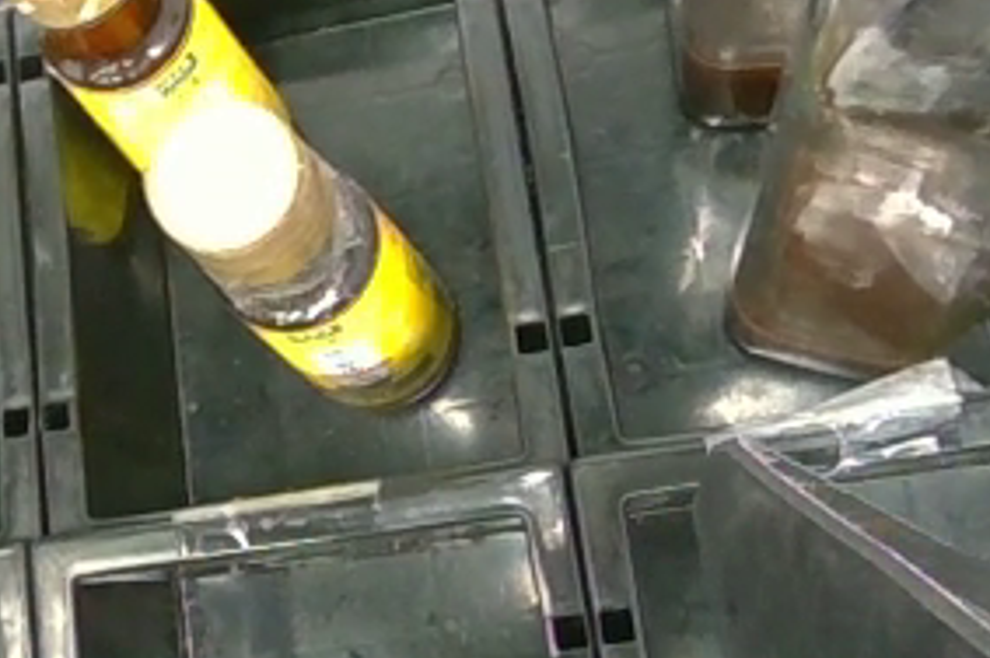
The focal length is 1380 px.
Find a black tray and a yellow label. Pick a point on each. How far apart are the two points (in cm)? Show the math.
Black tray: pixel (362, 1), depth ≈ 39.8 cm
Yellow label: pixel (208, 64), depth ≈ 32.1 cm
Gap in the image plane ≈ 5.0 cm
Depth gap = 39.8 - 32.1 = 7.7 cm
Distance = √(gap in the image plane² + depth gap²) = √(5.0² + 7.7²) = 9.2 cm
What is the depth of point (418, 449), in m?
0.38
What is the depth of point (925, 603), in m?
0.09
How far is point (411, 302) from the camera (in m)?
0.32
